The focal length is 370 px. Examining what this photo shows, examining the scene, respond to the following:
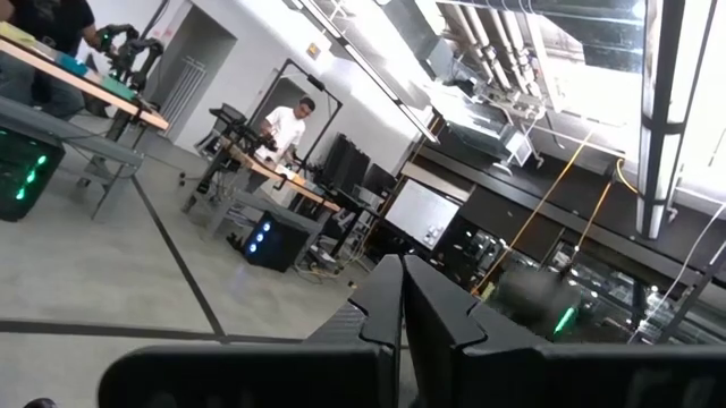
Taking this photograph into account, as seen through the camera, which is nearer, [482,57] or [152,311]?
[152,311]

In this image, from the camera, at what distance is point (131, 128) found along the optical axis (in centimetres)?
253.9

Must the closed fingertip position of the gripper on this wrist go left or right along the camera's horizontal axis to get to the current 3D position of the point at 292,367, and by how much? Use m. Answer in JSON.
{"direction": "left", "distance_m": 0.017}

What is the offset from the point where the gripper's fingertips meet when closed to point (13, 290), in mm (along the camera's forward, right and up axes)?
(1424, -1499, -331)

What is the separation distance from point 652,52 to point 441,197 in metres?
3.693

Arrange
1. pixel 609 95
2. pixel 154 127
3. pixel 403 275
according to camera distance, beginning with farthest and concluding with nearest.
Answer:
pixel 609 95 → pixel 154 127 → pixel 403 275

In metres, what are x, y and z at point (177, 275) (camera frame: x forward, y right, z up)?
(2.385, -1.235, -0.446)

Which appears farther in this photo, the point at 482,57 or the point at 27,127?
the point at 482,57

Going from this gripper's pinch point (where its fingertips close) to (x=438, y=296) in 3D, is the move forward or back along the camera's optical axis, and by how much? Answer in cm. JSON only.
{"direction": "back", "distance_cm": 3.3}

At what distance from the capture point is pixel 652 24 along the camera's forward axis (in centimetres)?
151.4

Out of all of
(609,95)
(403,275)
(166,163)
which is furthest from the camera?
(166,163)

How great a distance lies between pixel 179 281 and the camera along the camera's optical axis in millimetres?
2346

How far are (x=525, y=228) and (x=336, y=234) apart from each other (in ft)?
8.180

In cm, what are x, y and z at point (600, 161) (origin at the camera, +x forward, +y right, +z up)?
(441.4, 283.0, 55.9)

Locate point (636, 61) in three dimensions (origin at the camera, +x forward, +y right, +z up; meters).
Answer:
(2.068, 1.536, 0.830)

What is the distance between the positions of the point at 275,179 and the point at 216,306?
1.272 m

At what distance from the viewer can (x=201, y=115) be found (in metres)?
4.579

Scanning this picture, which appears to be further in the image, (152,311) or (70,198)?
(70,198)

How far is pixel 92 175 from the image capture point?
2462 mm

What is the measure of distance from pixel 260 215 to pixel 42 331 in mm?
2117

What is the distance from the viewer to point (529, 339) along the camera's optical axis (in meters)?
0.060

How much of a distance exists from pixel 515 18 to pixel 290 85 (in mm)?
2083

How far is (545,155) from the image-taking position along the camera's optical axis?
488.7cm

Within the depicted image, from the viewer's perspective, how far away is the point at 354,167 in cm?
362.4

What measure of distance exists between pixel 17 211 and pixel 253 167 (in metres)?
1.517

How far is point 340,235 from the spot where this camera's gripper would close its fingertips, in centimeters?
499.9

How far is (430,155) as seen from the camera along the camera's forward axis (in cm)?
552.9
